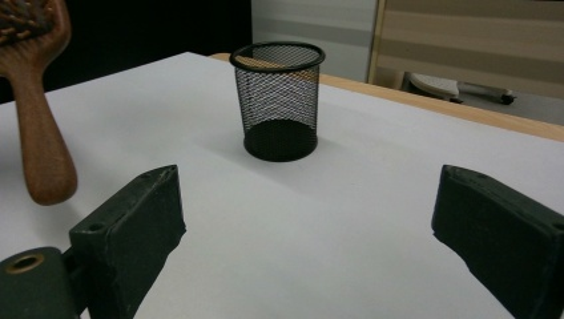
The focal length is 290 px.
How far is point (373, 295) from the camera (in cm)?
17.8
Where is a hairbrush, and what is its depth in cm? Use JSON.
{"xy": [33, 19], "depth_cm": 21.0}
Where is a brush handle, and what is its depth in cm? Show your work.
Pixel: (49, 172)
Opposite edges: (16, 74), (59, 202)
Size in pixels = √((59 - 16)² + (202 - 74)²) = 135 px
Actual size ≈ 9.7 cm
Distance from the camera = focal length · actual size / size in pixels = 290 · 9.7 / 135 = 20.8 cm
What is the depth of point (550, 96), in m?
1.103
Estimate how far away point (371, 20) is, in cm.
133.4
